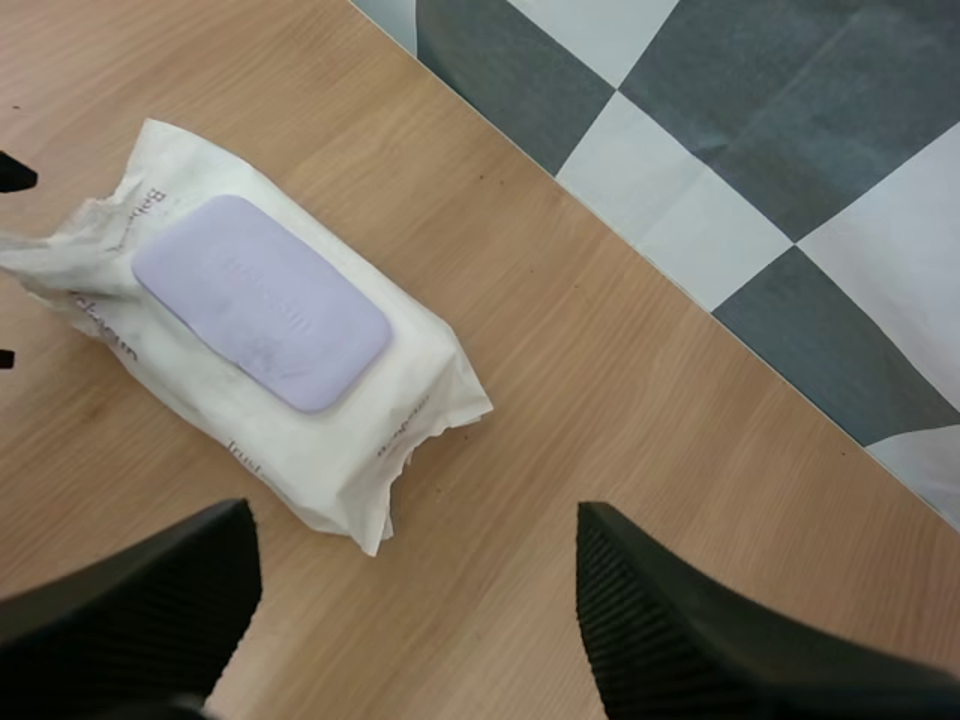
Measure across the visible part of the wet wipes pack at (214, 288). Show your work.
Physical size ≈ 20.3 cm
Edges: (107, 198), (410, 453)
Size in the image = √((410 − 107)² + (453 − 198)²) = 396 px
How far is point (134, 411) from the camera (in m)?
0.304
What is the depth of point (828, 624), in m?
0.383
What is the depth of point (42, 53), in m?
0.356
